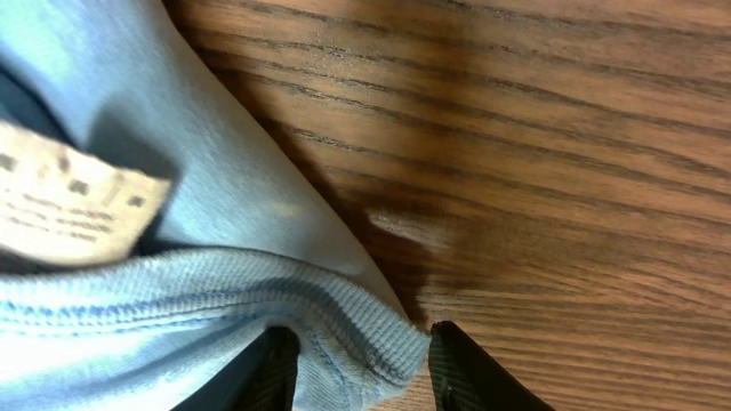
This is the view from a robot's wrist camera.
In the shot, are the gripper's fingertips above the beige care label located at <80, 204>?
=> No.
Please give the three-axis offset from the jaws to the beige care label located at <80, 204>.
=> You'd move 6.6 cm to the left, 3.5 cm up and 0.6 cm forward.
